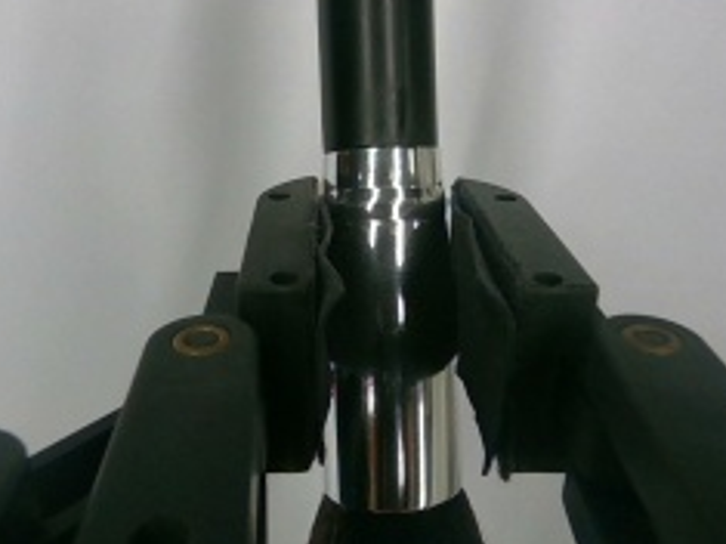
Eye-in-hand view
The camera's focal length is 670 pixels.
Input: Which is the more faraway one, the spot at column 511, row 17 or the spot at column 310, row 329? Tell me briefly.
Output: The spot at column 511, row 17 is deeper.
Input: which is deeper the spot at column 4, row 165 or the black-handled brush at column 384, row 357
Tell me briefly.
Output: Looks like the spot at column 4, row 165.
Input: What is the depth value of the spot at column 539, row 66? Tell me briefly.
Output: Roughly 18.0 centimetres.
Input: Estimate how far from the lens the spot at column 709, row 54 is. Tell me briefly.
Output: It's 18.2 centimetres away.
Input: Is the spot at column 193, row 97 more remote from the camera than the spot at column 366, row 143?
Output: yes
